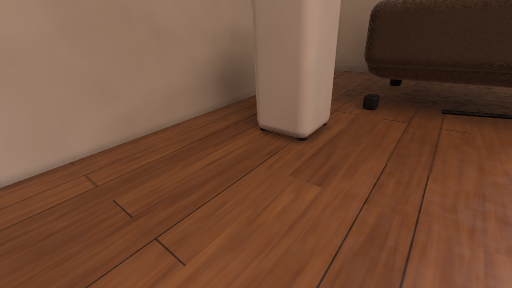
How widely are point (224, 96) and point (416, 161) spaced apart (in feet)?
3.853

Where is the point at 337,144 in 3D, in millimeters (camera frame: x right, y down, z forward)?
(361, 2, 1031)

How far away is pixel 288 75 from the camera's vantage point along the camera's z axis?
0.974 metres

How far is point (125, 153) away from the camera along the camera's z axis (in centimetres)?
105.4

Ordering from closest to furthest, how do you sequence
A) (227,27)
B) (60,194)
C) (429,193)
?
(429,193) → (60,194) → (227,27)

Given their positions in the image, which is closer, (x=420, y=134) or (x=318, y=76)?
(x=318, y=76)

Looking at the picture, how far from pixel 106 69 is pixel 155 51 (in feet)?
0.828

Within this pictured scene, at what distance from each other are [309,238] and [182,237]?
12.85 inches

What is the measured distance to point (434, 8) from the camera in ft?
3.348

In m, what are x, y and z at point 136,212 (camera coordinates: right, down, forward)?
(-0.359, 0.206, 0.699)

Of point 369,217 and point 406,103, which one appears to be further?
point 406,103

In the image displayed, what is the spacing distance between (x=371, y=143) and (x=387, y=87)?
43.98 inches

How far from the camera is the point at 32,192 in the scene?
0.818 meters

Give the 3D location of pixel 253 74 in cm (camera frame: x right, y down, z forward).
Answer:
(-1.9, -53.6, 179.5)

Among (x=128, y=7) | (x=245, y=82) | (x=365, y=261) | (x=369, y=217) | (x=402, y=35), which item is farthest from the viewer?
(x=245, y=82)

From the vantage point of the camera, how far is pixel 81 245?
598mm

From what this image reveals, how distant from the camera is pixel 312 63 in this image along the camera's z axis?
3.036 ft

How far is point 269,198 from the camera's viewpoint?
2.386ft

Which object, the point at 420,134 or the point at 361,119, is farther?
the point at 361,119

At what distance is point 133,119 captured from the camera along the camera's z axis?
116.8 cm

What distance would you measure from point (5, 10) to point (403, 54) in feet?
5.239

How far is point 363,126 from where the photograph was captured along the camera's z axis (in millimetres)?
1196

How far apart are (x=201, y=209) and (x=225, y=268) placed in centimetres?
21.7
